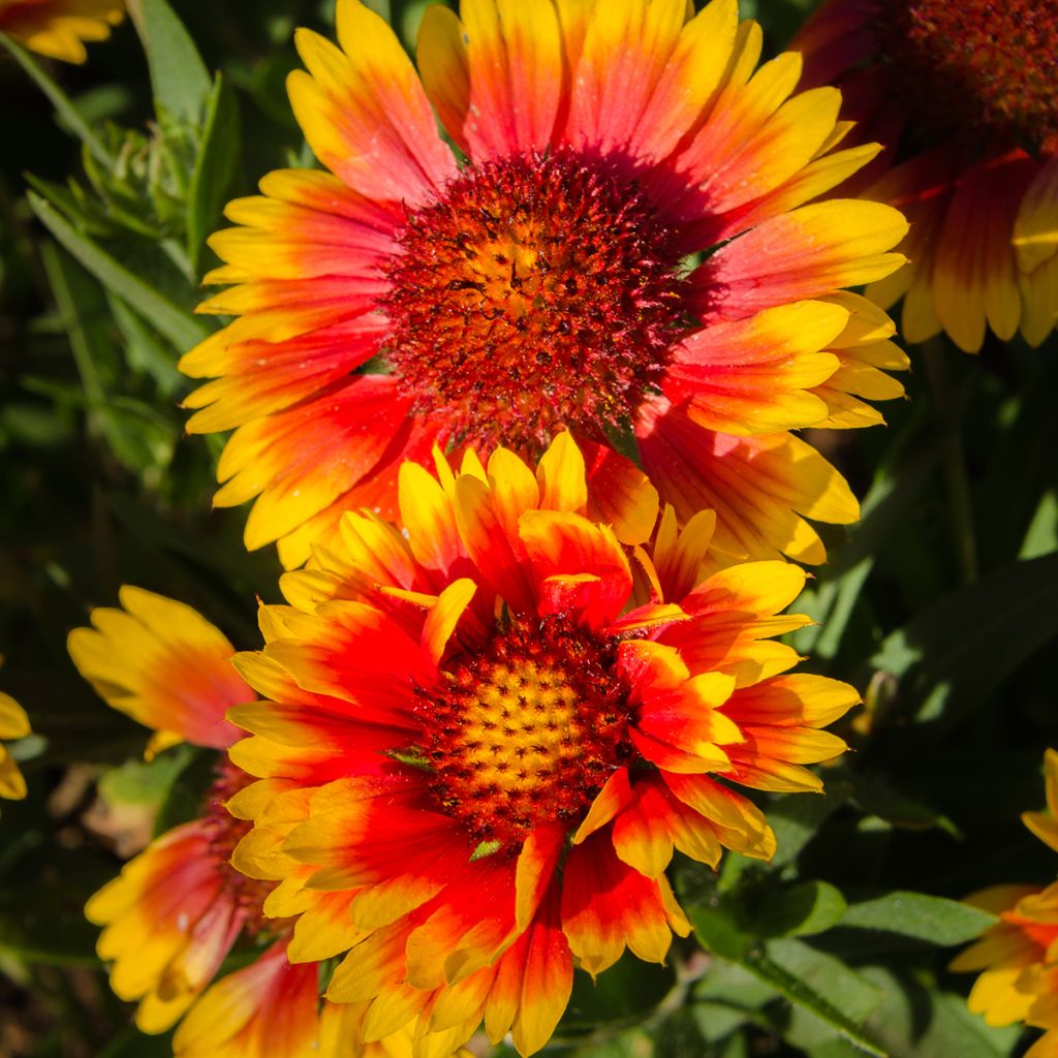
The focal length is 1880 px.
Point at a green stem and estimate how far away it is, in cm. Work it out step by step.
Pixel: (954, 459)
Opposite edges: (934, 339), (972, 582)
Size in the image = √((972 − 934)² + (582 − 339)²) = 246 px
Physical size ≈ 3.1 cm
Depth = focal length × physical size / size in the image = 1880 × 3.1 / 246 = 23.7 cm
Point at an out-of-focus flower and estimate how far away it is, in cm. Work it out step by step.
Pixel: (195, 853)
Opposite edges: (148, 593), (215, 1054)
Size in the image = √((215 − 148)² + (1054 − 593)²) = 466 px
Physical size ≈ 5.5 cm
Depth = focal length × physical size / size in the image = 1880 × 5.5 / 466 = 22.2 cm
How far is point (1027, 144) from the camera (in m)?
0.218
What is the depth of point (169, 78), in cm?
22.7
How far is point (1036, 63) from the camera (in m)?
0.210
